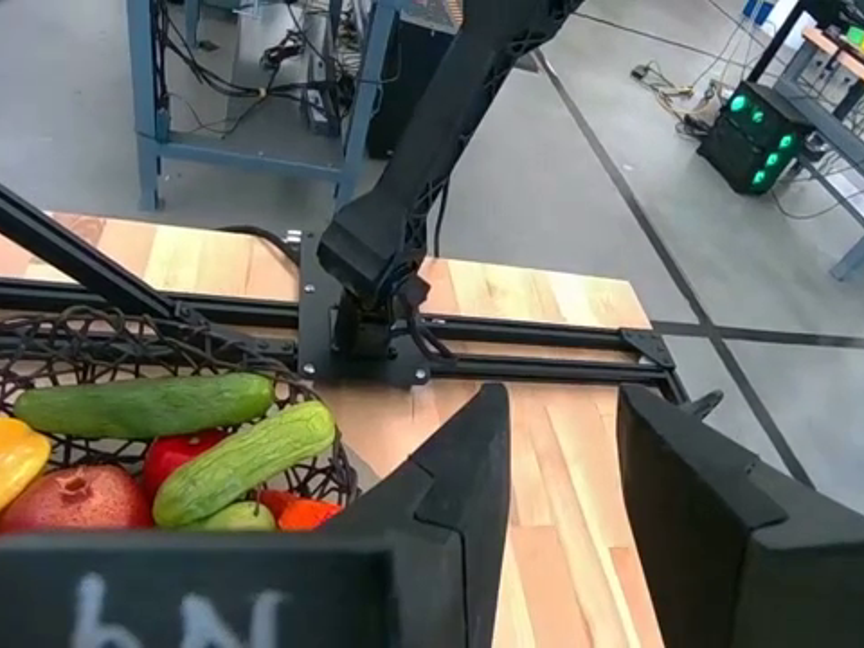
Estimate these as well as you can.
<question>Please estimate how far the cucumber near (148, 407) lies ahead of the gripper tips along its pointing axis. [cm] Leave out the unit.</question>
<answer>24.6</answer>
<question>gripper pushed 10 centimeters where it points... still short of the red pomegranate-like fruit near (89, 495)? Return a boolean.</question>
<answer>True</answer>
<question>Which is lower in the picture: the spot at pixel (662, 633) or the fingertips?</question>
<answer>The spot at pixel (662, 633)</answer>
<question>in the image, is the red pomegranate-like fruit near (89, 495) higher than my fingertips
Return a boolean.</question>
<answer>False</answer>
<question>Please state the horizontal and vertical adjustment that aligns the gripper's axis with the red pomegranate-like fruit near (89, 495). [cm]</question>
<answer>left: 25.0, down: 15.5</answer>
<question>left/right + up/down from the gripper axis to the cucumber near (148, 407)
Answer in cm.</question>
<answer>left: 24.9, down: 13.4</answer>
